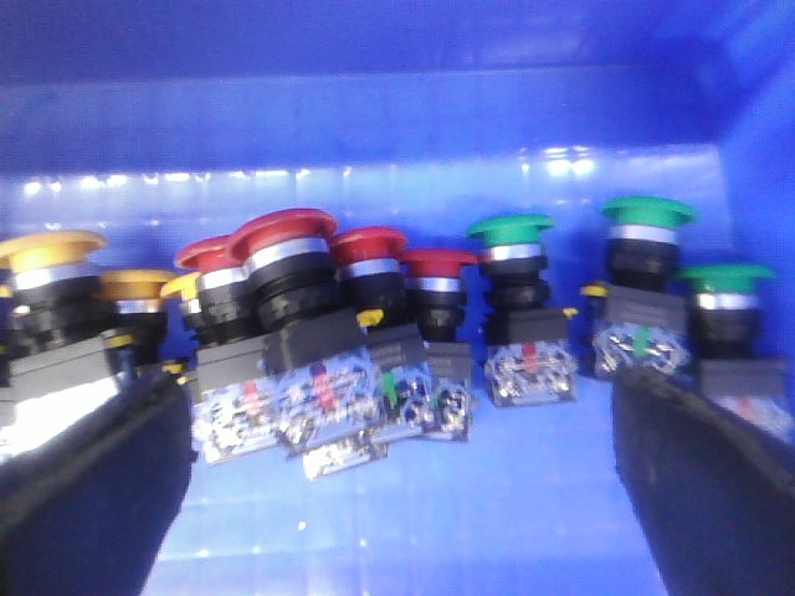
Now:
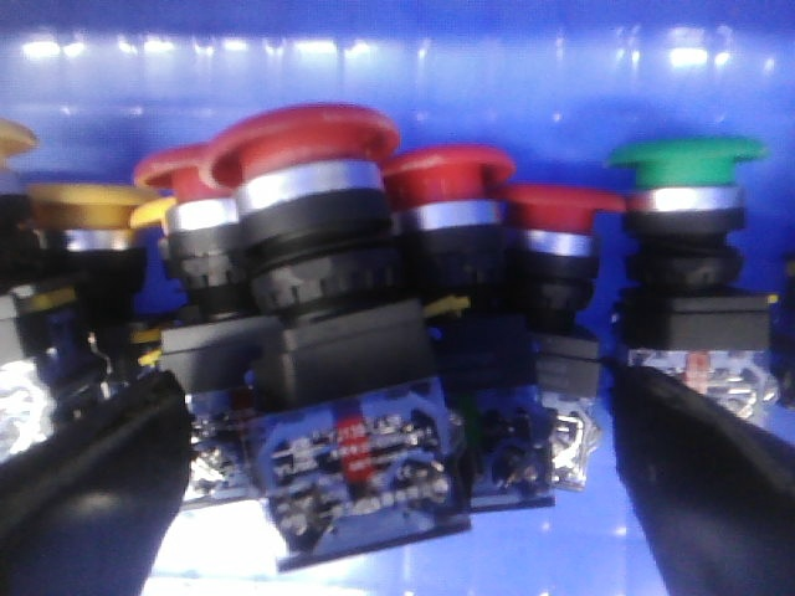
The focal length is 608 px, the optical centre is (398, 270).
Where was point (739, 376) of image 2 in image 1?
[554, 357]
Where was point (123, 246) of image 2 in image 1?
[154, 310]
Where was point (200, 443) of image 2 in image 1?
[224, 421]
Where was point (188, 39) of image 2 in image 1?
[189, 174]
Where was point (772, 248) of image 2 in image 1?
[576, 282]
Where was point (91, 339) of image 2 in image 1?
[138, 371]
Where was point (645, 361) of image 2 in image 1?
[498, 353]
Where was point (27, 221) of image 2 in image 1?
[100, 293]
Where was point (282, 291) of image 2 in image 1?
[278, 309]
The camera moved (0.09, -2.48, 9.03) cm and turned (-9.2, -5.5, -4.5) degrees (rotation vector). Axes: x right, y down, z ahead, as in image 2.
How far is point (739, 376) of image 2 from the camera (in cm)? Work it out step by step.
Match in image 1: (554, 357)
Lens distortion: small
Without the rotation = (554, 357) rotated by (9.2, 5.5, 4.5) degrees = (612, 274)
Disparity in x = 612 - 739 = -127 px
Pixels from centre = 612 - 398 = 214 px
Depth = (focal length * move right - pixels from centre * move ahead) / disparity = (608 * 0.09 - 214 * 9.03) / (-127) = (54.72 - 1932.42) / (-127) = -1877.7 / (-127) = 14.8 cm
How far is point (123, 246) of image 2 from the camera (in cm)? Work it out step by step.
Match in image 1: (154, 310)
Lens distortion: small
Without the rotation = (154, 310) rotated by (9.2, 5.5, 4.5) degrees = (220, 196)
Disparity in x = 220 - 123 = 97 px
Pixels from centre = 220 - 398 = -178 px
Depth = (focal length * move right - pixels from centre * move ahead) / disparity = (608 * 0.09 - (-178) * 9.03) / 97 = (54.72 - (-1607.34)) / 97 = 1662.06 / 97 = 17.1 cm
